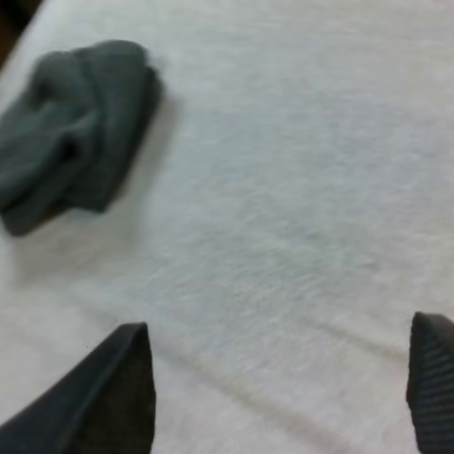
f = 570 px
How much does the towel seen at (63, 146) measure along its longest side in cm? 21.5 cm
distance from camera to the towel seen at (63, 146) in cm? 53.2 cm
